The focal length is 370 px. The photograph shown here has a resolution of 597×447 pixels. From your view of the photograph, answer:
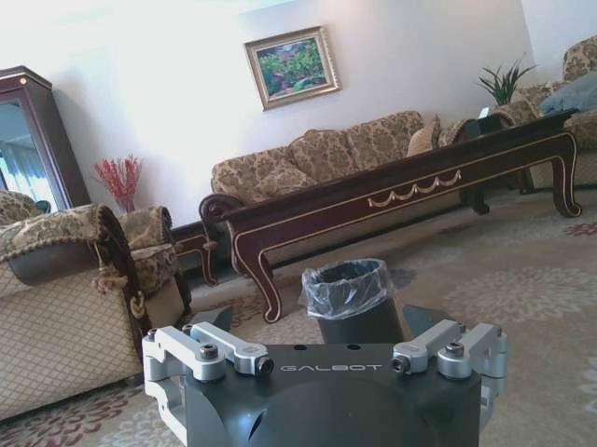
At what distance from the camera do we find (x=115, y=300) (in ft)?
4.226

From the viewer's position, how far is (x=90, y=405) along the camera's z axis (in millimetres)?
1255

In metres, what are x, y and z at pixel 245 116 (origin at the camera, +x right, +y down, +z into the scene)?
(-0.521, -1.073, 3.526)

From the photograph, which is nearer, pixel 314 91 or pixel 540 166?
pixel 540 166

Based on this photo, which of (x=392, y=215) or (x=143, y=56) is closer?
(x=392, y=215)

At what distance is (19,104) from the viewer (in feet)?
9.426

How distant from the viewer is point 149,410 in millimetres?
1102

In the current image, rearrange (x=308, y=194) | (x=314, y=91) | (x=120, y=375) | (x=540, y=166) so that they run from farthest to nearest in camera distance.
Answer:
1. (x=314, y=91)
2. (x=540, y=166)
3. (x=308, y=194)
4. (x=120, y=375)

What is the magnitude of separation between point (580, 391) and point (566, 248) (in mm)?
904

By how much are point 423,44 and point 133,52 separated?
2.825 metres

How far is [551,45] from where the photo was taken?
12.007ft

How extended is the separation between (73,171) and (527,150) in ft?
11.131

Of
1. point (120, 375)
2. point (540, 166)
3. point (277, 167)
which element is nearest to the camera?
point (120, 375)

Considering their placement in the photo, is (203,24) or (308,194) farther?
(203,24)

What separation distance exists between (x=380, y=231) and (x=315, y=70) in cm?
180.4

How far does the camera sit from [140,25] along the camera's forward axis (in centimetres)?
334.6

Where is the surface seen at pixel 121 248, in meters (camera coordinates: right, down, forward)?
(-0.664, 0.074, 1.362)

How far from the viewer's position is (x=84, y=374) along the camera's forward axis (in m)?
1.254

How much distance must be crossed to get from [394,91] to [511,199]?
1696 mm

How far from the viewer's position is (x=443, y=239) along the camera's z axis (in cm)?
209.4

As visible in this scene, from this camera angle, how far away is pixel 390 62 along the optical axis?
3680 millimetres

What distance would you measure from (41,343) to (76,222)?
460 mm

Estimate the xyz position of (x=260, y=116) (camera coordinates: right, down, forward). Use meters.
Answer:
(-0.379, -1.079, 3.545)
